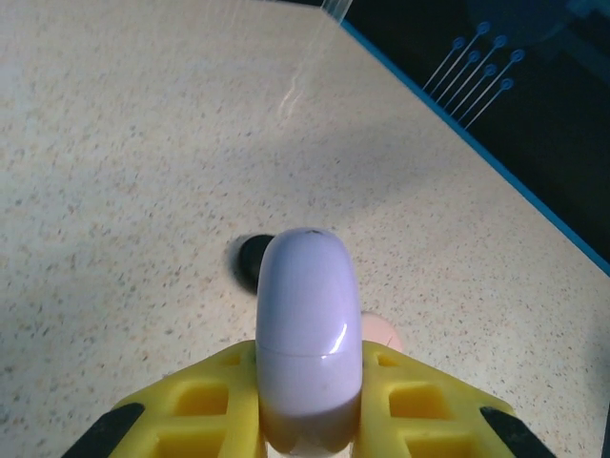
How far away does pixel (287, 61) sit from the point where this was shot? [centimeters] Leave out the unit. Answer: 51.1
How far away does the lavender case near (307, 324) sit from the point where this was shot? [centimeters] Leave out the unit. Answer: 6.2
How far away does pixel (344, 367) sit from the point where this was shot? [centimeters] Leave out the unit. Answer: 6.2
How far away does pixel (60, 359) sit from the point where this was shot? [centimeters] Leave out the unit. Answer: 18.9
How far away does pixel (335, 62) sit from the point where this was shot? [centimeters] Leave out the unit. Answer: 58.2
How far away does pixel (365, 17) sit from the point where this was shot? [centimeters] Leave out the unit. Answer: 73.3
